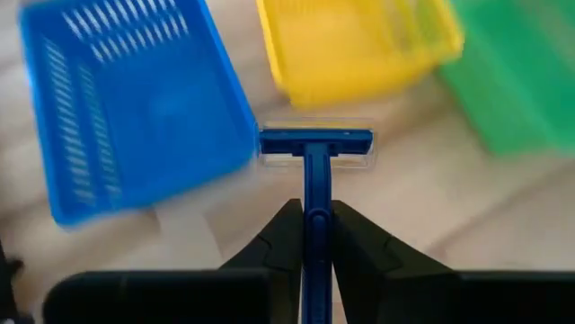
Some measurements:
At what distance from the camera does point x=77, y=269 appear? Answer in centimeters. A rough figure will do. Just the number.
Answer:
19
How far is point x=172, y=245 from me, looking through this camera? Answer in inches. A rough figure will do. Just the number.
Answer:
8
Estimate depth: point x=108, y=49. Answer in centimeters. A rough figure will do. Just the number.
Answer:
22
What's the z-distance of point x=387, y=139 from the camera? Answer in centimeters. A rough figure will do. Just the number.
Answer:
22
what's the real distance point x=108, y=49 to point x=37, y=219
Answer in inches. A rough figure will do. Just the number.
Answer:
5
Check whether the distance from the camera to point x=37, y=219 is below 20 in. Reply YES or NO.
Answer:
YES
